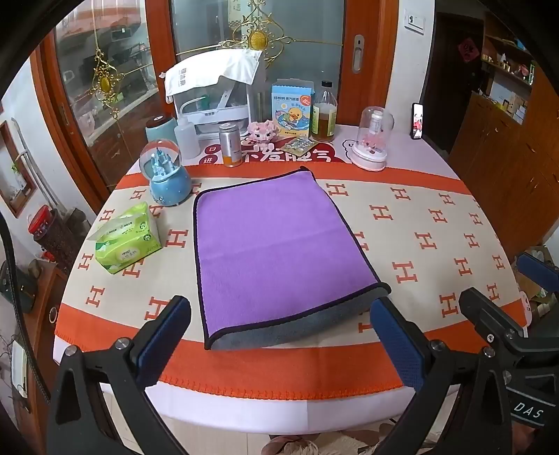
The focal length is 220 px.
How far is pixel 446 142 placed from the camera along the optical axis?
2.081 metres

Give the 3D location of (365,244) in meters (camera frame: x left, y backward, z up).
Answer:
(-0.164, -0.381, -0.013)

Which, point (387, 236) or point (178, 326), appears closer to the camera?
point (178, 326)

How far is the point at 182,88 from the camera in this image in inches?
18.46

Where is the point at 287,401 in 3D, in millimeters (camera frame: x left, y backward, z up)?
(-12, -225, -218)

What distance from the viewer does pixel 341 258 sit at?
1.177 ft

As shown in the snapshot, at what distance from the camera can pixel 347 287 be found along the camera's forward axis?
1.068 ft

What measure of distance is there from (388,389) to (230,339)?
241mm

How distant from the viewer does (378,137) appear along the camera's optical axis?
0.469 meters

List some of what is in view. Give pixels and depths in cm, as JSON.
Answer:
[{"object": "green tissue pack", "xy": [128, 238], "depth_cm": 32.1}, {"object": "blue snow globe", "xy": [166, 175], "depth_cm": 40.2}, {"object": "table cloth", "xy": [437, 224], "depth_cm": 41.2}]

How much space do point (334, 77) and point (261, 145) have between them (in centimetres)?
41.7

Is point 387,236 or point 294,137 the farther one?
point 294,137

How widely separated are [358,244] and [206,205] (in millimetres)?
314

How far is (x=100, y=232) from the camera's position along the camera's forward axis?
1.029 feet

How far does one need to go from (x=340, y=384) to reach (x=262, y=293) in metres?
0.183

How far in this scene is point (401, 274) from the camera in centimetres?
33.9

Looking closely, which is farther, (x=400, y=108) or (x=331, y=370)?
(x=400, y=108)

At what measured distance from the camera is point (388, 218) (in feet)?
1.378
